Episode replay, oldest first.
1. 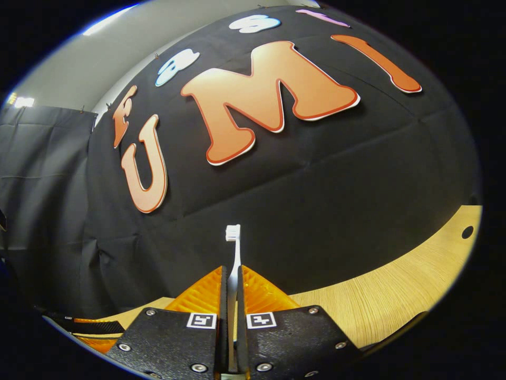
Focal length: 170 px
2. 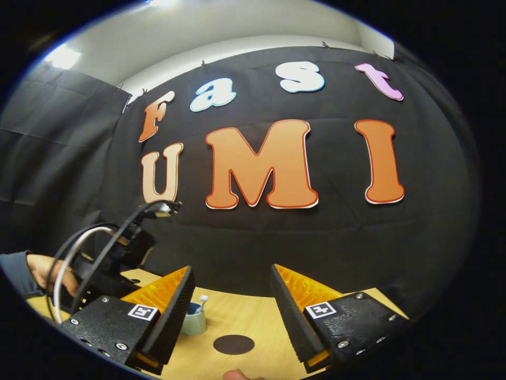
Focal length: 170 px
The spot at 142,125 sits 73.8 cm from the camera.
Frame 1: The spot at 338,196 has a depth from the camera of 25.5 cm.
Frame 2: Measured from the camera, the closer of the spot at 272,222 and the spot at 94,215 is the spot at 272,222.
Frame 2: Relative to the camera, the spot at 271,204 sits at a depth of 46.9 cm.
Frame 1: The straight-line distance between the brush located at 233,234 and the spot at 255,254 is 16.6 cm.
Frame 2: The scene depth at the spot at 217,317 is 32.9 cm.
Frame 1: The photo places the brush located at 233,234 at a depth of 16.6 cm.
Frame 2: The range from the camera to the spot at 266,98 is 51.3 cm.
